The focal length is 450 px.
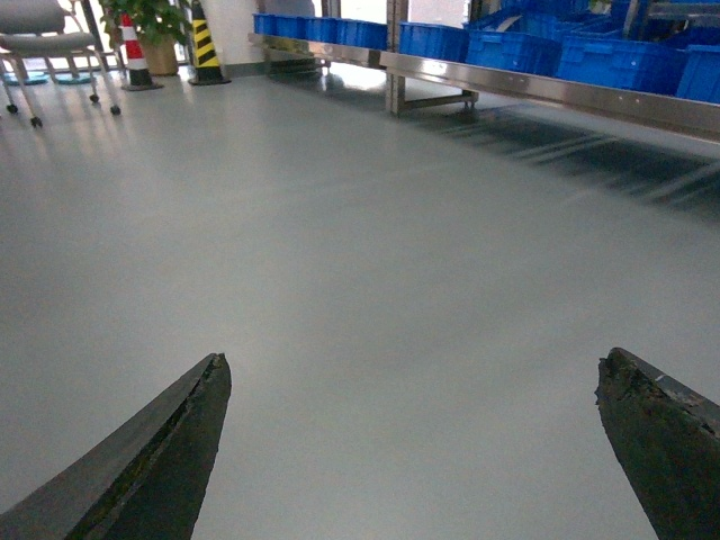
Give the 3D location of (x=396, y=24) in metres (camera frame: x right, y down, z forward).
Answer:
(0.144, -1.405, 2.454)

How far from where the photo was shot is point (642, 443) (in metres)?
0.088

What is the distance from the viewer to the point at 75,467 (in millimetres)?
69

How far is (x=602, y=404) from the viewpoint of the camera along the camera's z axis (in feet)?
0.319

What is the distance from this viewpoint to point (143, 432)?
7.3 cm

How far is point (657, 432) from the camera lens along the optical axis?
8.1 centimetres

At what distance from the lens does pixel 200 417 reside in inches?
3.68

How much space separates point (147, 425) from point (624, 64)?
1860 millimetres

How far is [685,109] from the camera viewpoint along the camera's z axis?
1.358m

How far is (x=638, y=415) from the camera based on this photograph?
0.088 metres

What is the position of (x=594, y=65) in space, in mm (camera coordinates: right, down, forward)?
(798, -768, 1600)

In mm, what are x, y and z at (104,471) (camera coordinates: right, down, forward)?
(-39, 28, 66)

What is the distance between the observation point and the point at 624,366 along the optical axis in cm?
9.1

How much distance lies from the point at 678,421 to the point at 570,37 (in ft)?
6.324
